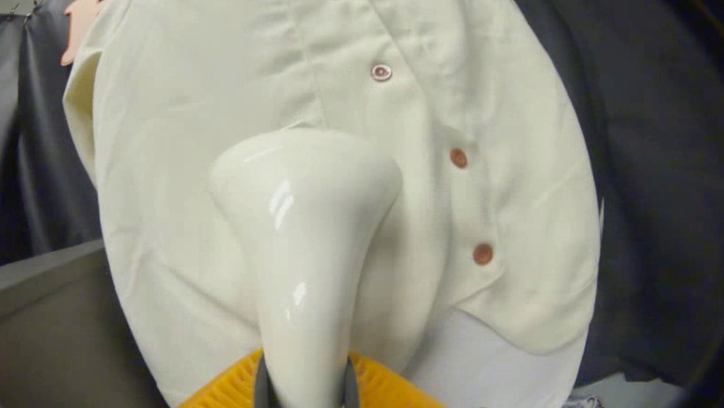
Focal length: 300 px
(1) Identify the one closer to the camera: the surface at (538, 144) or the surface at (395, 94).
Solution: Looks like the surface at (395, 94).
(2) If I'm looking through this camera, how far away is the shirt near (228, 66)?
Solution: About 0.169 m from the camera.
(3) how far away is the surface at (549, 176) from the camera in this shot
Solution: Its depth is about 0.213 m.
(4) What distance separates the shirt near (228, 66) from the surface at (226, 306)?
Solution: It comes to 0.177 m.
